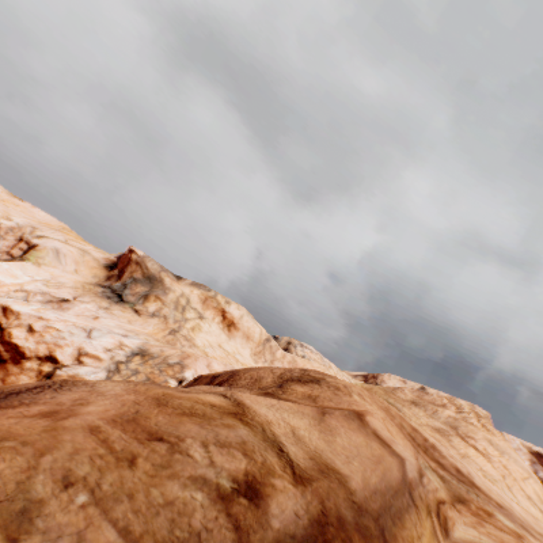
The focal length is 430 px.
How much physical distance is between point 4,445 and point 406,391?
1231 cm

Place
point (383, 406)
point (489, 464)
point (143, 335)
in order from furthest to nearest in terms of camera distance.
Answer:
point (143, 335), point (489, 464), point (383, 406)

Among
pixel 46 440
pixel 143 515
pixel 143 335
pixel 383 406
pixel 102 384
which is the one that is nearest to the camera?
pixel 143 515

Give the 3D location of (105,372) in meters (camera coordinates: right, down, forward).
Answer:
(-8.94, 5.60, 22.71)

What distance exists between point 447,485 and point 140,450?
506 centimetres

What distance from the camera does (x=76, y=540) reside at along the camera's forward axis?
7.67 feet

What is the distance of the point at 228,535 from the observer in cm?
290

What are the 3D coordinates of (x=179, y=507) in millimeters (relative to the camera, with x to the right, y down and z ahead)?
(-681, 1766, 3001)

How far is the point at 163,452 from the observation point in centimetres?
345

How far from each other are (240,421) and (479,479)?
5.49 meters

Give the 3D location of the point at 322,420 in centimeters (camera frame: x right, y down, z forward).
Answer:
(60, 178, 491)

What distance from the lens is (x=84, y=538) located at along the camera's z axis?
2.38 m

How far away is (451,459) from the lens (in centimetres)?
735

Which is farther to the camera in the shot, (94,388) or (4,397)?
(94,388)

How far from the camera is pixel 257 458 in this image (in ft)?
11.9

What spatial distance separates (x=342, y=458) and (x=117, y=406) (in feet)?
7.77

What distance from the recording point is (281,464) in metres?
3.67

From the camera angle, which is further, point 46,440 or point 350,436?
point 350,436

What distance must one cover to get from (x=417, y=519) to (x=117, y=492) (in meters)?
3.21

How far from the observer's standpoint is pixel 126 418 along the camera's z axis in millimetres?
3975

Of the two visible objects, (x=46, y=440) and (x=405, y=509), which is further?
(x=405, y=509)

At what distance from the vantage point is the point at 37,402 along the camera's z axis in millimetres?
3964

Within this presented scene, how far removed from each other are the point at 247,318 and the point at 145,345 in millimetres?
15503
